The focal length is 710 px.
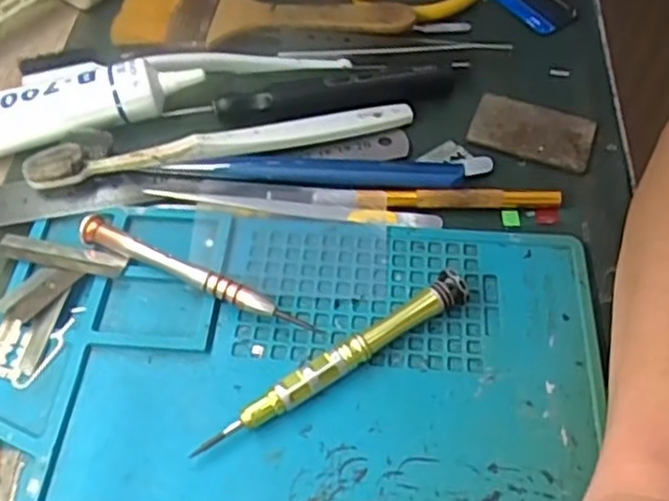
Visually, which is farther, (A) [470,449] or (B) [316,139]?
(B) [316,139]

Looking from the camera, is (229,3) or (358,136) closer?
(358,136)

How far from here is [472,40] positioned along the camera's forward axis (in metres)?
0.390

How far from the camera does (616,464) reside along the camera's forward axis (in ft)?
0.733

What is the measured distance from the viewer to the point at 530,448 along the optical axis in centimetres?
26.9

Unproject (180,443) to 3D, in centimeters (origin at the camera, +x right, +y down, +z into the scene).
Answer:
(-5.8, 7.3, 27.2)

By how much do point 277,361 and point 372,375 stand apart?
3.9cm

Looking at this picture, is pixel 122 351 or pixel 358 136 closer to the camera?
pixel 122 351

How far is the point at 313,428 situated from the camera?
275 millimetres

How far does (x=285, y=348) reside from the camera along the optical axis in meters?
0.294

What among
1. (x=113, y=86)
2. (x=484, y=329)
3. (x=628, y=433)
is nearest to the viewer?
(x=628, y=433)

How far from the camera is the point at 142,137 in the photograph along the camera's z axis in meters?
0.360

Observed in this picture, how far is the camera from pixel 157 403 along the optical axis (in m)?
0.282

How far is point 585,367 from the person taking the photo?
28.6 centimetres

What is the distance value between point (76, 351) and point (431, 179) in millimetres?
172

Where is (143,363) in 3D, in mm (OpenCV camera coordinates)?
(-77, 46, 291)

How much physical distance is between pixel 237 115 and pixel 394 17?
0.107 metres

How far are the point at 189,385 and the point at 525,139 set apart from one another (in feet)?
0.662

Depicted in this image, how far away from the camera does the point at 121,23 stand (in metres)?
0.397

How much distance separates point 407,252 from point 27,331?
16.3 cm

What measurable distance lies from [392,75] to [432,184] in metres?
0.072

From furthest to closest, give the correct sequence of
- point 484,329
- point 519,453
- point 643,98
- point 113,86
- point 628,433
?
1. point 643,98
2. point 113,86
3. point 484,329
4. point 519,453
5. point 628,433

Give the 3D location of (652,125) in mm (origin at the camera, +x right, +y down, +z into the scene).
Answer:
(184, -73, 404)
